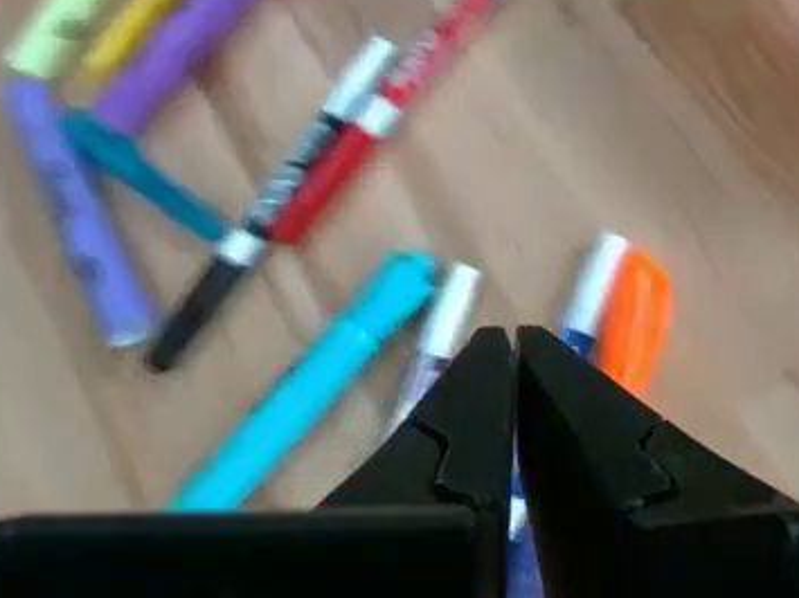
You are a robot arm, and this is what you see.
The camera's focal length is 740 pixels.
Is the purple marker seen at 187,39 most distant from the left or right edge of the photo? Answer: right
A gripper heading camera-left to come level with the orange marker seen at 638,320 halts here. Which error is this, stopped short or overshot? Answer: overshot
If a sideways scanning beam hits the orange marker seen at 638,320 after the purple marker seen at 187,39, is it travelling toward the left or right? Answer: right
